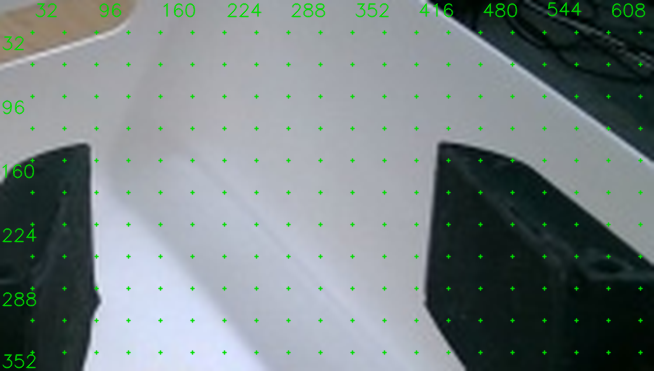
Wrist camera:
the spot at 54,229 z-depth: 3.0 inches
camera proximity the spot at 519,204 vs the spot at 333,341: The spot at 519,204
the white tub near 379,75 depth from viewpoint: 11.8 inches
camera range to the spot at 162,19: 12.8 inches
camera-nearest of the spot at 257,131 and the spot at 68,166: The spot at 68,166
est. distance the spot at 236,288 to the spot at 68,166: 10.1 inches
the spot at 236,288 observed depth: 13.6 inches
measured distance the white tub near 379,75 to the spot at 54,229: 9.1 inches
